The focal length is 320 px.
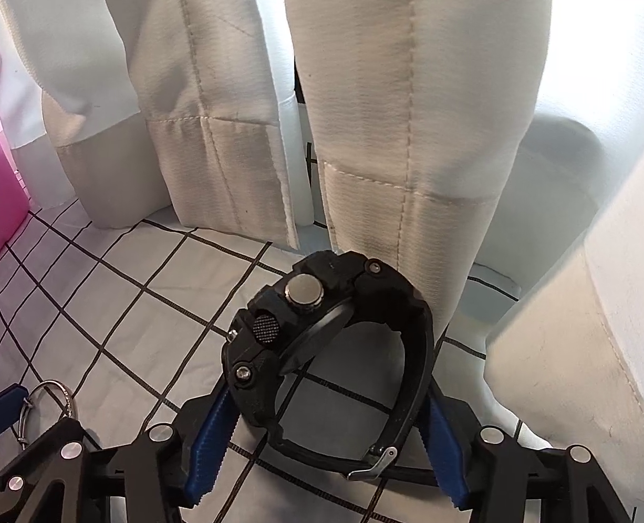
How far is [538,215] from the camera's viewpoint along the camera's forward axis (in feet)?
0.38

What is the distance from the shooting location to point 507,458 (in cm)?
5.8

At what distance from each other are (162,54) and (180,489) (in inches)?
5.64

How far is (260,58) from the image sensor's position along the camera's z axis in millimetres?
85

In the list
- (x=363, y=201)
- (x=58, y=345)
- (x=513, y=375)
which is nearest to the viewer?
(x=513, y=375)

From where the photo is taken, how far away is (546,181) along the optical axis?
10.4 centimetres

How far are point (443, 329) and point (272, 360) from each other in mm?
72

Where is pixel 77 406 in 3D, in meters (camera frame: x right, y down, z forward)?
(-0.119, 0.066, 0.111)

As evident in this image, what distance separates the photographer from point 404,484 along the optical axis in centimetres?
9.4

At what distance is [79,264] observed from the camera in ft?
0.54

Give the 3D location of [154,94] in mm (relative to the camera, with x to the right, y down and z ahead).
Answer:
(-72, -74, 113)

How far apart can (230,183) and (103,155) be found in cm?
8.7

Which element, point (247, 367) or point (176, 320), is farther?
point (176, 320)

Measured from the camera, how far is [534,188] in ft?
0.36

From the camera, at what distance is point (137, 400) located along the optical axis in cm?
11.5

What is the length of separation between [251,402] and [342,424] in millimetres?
43

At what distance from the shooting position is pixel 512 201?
120 mm

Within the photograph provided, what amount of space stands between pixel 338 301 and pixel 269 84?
0.07m

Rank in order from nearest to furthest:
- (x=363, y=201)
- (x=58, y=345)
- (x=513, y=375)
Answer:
(x=513, y=375), (x=363, y=201), (x=58, y=345)

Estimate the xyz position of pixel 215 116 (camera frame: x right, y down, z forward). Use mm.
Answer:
(-41, -57, 112)

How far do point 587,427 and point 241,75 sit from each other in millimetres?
140

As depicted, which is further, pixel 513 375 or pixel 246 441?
pixel 246 441

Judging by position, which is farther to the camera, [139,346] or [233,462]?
[139,346]
